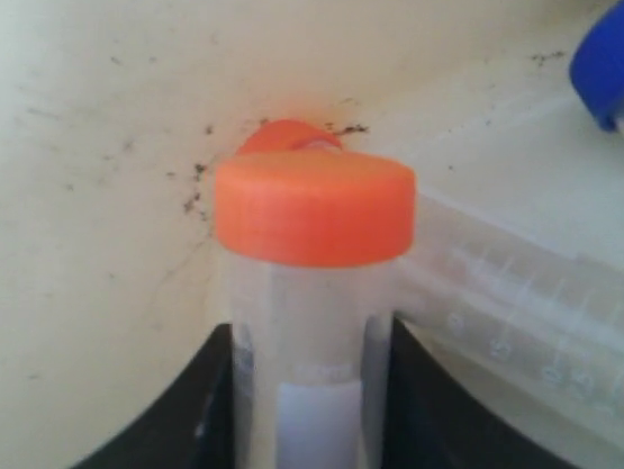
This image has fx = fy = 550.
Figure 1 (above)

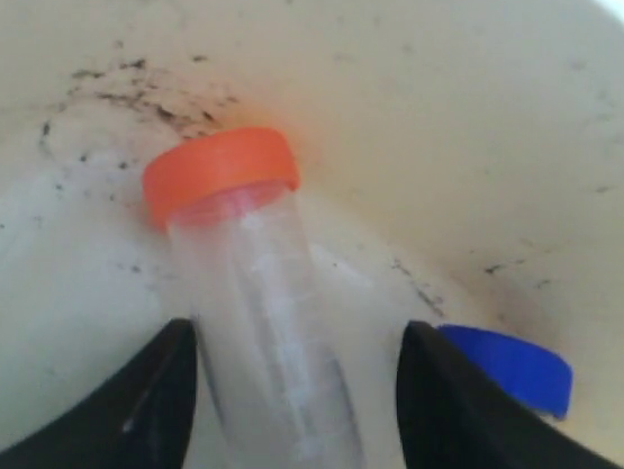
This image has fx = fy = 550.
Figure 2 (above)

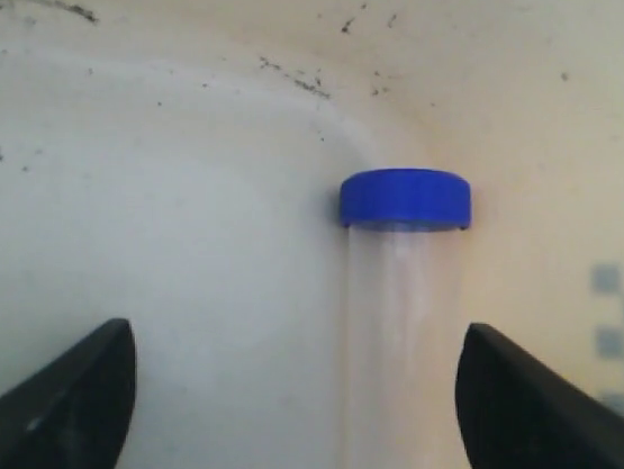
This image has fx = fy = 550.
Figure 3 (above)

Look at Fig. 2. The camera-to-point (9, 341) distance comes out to 10.7 centimeters.
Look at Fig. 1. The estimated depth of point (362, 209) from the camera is 7.9 centimeters.
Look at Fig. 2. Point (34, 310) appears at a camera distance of 10.9 centimeters.
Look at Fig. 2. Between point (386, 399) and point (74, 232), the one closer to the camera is point (74, 232).
